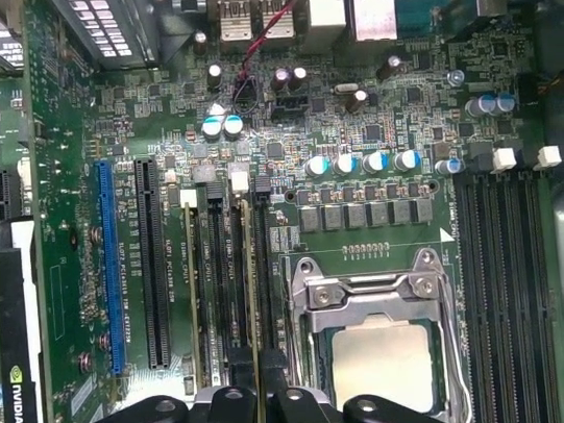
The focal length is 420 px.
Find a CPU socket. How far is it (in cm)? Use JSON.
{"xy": [381, 353], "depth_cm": 17.9}
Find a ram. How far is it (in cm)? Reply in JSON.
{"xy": [250, 285], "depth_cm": 16.3}
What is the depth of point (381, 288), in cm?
18.2
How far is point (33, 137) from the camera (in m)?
0.113
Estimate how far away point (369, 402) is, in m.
0.108
